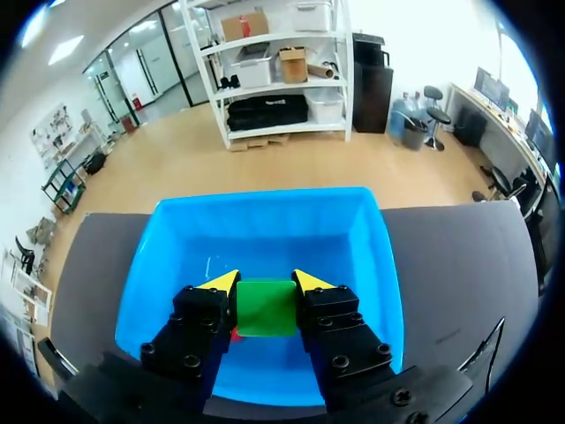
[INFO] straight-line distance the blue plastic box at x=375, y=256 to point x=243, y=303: 0.1 metres
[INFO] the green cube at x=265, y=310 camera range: 0.1 metres
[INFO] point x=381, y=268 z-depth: 0.1 metres
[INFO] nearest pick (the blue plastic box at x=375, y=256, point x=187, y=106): the blue plastic box at x=375, y=256
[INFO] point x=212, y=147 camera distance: 1.8 metres
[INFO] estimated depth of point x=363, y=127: 1.5 metres
